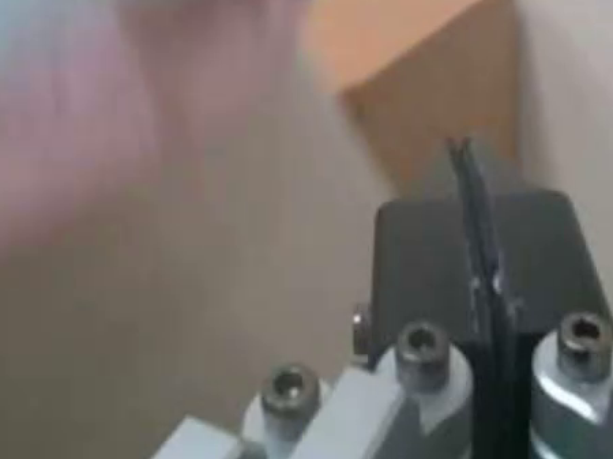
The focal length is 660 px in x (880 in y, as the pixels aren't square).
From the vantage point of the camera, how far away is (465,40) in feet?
1.63

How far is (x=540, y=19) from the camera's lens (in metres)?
0.59

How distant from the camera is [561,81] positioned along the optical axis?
0.60 m

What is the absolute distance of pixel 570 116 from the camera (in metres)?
0.61

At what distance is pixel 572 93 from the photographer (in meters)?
0.60

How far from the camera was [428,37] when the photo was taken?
0.44m

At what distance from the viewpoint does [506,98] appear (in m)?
0.59

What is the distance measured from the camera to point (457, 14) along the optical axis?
0.49m
